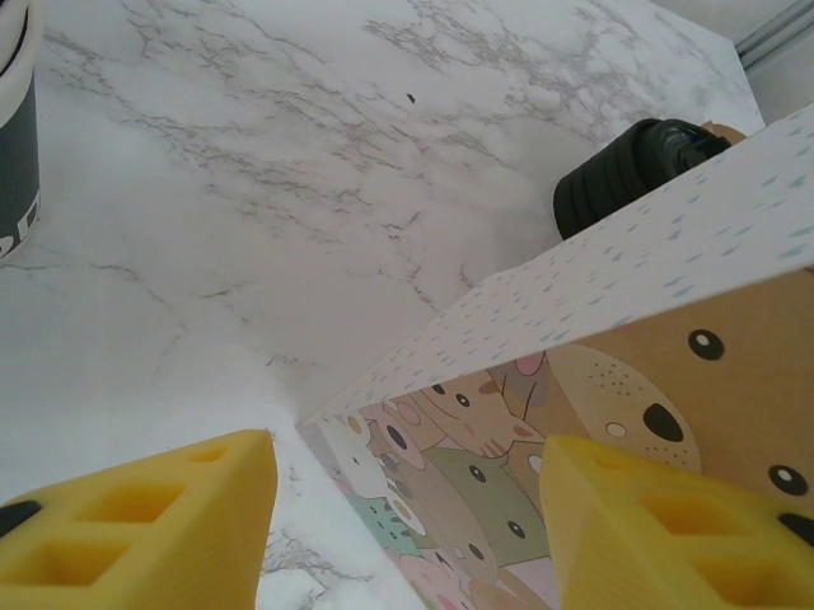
Compared with the jaws, the cup at (18,101) is off to the left.
For the fingertips to be even with the cup at (18,101), the arm must advance 6.6 cm.
